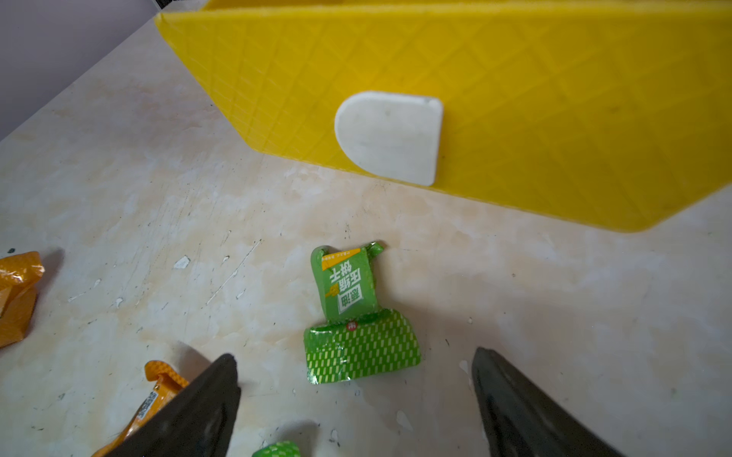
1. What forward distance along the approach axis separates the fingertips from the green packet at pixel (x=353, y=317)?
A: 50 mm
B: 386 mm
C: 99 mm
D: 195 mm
A
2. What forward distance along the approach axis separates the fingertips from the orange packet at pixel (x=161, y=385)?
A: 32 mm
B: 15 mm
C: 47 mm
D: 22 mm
A
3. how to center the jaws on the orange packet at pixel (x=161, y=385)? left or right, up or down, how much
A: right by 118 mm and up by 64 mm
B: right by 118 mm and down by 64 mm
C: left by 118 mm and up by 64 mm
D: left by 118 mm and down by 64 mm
D
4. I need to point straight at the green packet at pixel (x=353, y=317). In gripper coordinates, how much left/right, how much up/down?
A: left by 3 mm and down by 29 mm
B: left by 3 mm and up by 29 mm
A
